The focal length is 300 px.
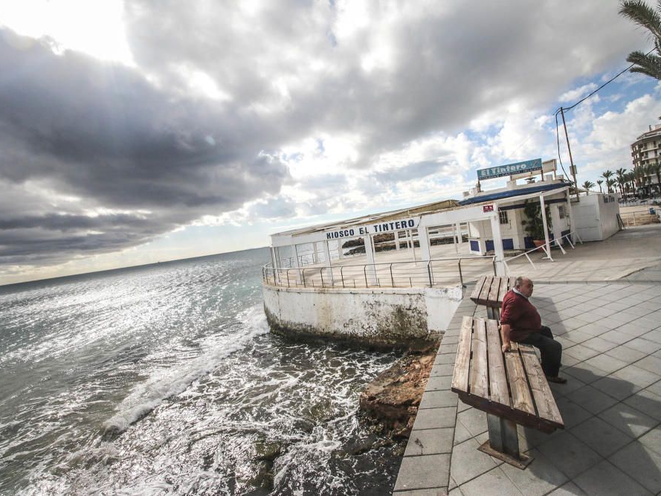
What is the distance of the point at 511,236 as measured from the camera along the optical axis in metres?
15.2

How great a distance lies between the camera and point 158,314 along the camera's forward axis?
27589mm

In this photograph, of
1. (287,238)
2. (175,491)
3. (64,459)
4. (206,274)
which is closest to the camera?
(175,491)

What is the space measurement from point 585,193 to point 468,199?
8099 mm

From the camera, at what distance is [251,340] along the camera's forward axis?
14.6 meters

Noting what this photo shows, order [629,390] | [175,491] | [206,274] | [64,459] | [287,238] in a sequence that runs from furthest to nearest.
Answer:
1. [206,274]
2. [287,238]
3. [64,459]
4. [175,491]
5. [629,390]

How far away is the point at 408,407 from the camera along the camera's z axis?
644cm

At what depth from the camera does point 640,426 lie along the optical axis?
9.97 feet

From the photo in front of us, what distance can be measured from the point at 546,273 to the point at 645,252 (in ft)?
14.3

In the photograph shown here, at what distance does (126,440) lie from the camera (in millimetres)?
7859

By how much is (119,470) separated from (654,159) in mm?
93866

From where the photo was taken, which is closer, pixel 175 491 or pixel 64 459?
pixel 175 491

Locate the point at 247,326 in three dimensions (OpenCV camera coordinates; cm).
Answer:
(-502, 466, 1784)

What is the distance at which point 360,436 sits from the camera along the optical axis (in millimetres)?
6553

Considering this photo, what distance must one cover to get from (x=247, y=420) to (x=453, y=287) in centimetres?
689

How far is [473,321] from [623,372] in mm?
1775

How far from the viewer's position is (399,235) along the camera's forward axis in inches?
1246

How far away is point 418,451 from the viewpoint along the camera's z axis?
3.12 meters

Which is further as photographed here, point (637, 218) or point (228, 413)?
point (637, 218)

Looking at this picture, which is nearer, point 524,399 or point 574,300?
point 524,399

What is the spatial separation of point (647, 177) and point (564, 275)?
7709cm

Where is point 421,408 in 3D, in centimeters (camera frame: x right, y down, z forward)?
(113, 201, 385)

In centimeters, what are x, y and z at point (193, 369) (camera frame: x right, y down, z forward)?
(-562, 498, 1212)
